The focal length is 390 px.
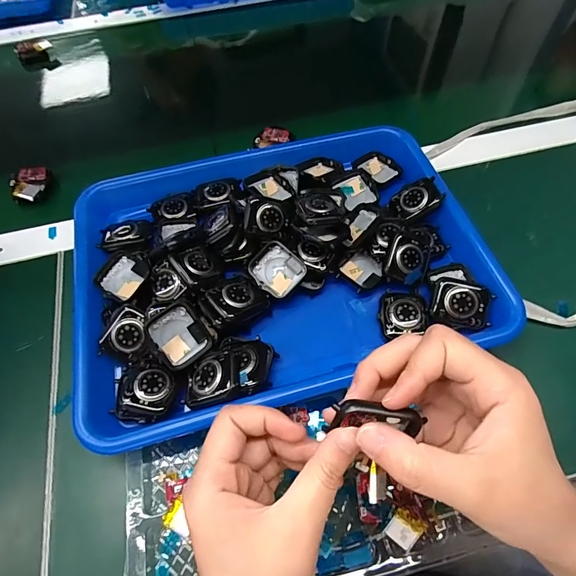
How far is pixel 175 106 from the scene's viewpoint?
1.149 metres

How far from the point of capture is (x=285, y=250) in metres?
0.317

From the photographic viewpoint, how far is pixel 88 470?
307 millimetres

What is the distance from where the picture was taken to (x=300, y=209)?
1.080ft

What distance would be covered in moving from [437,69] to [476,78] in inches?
6.70

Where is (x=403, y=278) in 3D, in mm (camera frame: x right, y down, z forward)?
(92, -8, 315)

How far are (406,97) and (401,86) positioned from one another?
0.063 meters

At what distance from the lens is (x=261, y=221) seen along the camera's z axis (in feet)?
1.068

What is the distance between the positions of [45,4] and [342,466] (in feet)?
2.721

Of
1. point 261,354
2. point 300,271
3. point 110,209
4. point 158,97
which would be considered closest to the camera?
point 261,354

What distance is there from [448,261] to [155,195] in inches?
11.42

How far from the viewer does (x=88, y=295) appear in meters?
0.304

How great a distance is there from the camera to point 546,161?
47.7 cm

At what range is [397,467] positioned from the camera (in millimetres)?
170

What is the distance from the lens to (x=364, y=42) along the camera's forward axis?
6.781ft

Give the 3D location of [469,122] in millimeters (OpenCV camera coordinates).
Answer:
(868, -791, 1886)

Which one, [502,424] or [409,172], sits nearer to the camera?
[502,424]

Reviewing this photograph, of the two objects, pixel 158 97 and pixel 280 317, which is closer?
pixel 280 317

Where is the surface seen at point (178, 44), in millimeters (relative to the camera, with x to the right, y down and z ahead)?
(-231, -513, 829)

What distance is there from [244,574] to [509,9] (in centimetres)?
191.8

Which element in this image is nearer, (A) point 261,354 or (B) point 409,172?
(A) point 261,354

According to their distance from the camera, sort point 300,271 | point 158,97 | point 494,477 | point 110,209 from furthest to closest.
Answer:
point 158,97 → point 110,209 → point 300,271 → point 494,477

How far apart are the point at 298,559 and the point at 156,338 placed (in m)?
0.165
